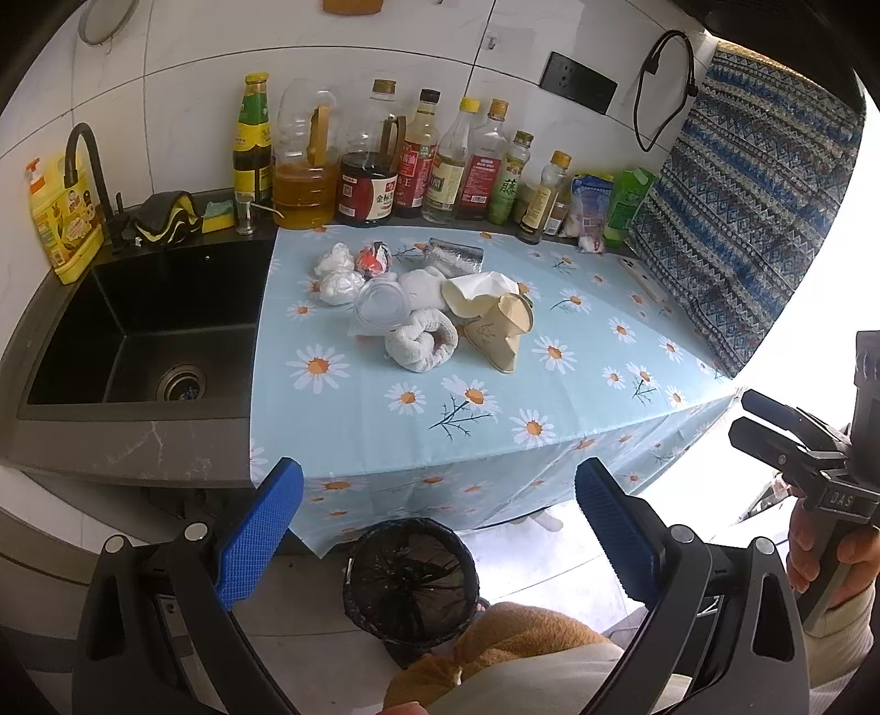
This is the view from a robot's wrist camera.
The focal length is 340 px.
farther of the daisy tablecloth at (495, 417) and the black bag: black bag
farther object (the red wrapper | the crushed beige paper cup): red wrapper
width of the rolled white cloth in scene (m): 0.07
